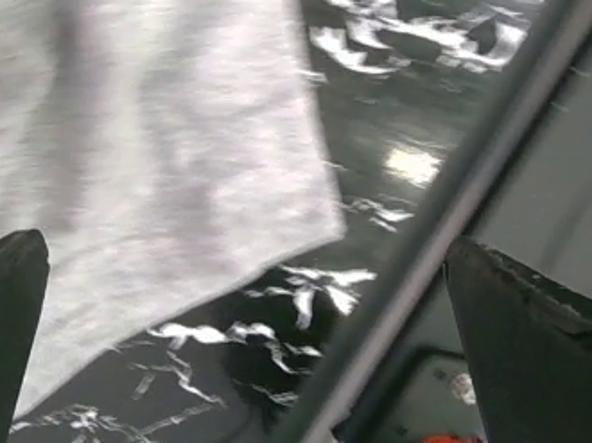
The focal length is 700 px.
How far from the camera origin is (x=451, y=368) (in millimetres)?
385

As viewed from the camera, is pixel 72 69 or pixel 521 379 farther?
pixel 72 69

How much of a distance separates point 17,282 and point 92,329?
16.6cm

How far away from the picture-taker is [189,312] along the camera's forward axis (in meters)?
0.305

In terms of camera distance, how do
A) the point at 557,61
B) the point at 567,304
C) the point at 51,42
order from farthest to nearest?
the point at 557,61, the point at 51,42, the point at 567,304

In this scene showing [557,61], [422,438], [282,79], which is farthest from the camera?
[422,438]

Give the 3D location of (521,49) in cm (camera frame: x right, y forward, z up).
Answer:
(9.5, 29.6, 7.3)

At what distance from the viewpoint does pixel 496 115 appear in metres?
0.311

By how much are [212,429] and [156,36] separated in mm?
203

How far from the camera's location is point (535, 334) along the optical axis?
0.109 m

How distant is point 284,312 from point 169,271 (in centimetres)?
6.3

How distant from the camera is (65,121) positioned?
23.6cm

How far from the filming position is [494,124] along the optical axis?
1.026 feet

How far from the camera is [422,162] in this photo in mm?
309

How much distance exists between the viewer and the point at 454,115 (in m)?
0.301

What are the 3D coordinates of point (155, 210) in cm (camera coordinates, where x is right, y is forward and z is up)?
(-5.5, 27.0, 0.4)

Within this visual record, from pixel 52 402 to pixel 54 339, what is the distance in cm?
3.5

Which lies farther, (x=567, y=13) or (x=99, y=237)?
(x=567, y=13)

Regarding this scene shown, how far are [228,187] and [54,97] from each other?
77 mm

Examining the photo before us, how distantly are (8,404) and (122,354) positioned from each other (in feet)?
0.585

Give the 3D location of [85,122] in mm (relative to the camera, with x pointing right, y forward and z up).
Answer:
(-74, 239, 35)

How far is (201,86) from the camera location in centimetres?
24.7

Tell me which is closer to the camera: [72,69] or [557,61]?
[72,69]
